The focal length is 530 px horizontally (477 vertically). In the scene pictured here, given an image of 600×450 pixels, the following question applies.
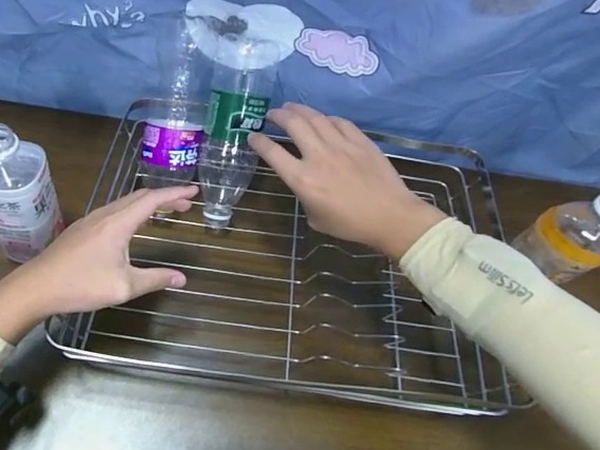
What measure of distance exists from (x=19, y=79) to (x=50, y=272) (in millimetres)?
377

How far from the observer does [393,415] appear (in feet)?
1.795

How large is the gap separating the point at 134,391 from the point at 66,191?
0.247m

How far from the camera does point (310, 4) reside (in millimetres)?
475

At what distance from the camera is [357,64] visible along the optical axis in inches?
21.75

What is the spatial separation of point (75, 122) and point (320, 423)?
0.487 m

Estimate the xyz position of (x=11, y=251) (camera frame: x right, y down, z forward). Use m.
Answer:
(-0.284, 0.030, 0.495)

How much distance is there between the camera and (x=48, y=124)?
25.29 inches

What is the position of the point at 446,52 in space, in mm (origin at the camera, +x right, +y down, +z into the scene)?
(137, -182, 511)

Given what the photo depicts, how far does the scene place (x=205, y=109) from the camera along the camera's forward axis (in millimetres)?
537

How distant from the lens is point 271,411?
1.715 feet

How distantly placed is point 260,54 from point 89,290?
12.39 inches

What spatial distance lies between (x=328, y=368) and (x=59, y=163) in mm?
389

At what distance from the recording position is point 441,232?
16.13 inches

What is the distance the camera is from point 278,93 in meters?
0.595

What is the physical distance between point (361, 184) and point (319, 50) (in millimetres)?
217

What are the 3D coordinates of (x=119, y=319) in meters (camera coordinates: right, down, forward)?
(-0.184, 0.107, 0.534)

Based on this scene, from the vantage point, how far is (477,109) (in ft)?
2.106
